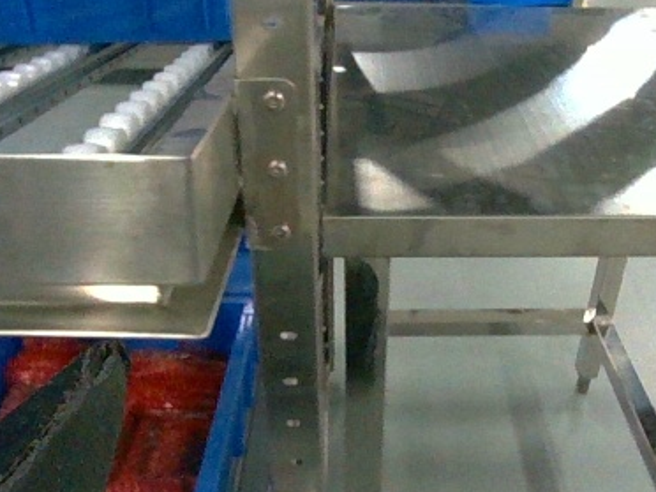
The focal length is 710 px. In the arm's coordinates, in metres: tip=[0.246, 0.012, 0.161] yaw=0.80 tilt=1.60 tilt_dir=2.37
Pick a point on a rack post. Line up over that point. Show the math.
Rack post: pixel (283, 216)
Going straight down, the gripper lands: below the picture
Error right in the picture ~ -0.056 m
Error up in the picture ~ 0.352 m
Picture right, in the arm's axes = (cos(yaw), sin(yaw)) = (cos(0.80), sin(0.80)) = (0.697, 0.717)
Picture up, in the arm's axes = (-sin(yaw), cos(yaw)) = (-0.717, 0.697)
Move = error right * picture right + error up * picture up = -0.056 * (0.697, 0.717) + 0.352 * (-0.717, 0.697) = (-0.291, 0.205) m
Goal = tip + move = (0.246, 0.012) + (-0.291, 0.205) = (-0.045, 0.217) m
Distance to move = sqrt((-0.291)**2 + 0.205**2) = 0.356 m
Already lined up (within 0.02 m)? 0.356 >= 0.02, so no
